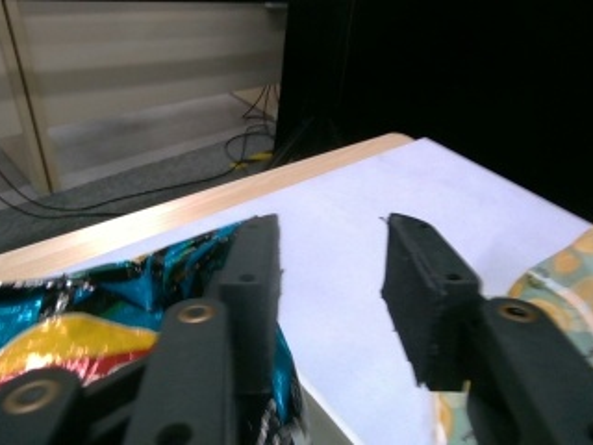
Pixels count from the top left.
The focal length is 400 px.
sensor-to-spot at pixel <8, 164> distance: 52.3 inches
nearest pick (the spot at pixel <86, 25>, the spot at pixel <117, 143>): the spot at pixel <86, 25>
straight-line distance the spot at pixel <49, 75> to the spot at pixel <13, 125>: 7.2 inches
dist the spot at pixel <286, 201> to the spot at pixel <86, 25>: 44.1 inches
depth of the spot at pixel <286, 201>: 17.3 inches
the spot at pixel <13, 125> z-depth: 46.3 inches
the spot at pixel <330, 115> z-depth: 62.8 inches
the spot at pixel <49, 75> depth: 46.4 inches
